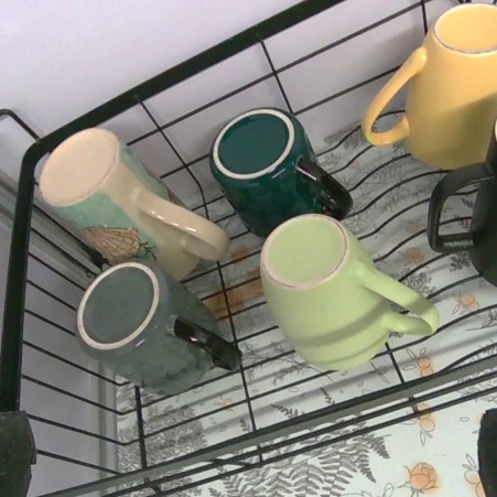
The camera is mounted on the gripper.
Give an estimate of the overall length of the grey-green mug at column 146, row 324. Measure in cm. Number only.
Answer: 11.5
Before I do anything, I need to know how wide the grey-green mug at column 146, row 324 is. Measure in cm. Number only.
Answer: 8.0
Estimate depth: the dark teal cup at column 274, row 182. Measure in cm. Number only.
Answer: 37.3
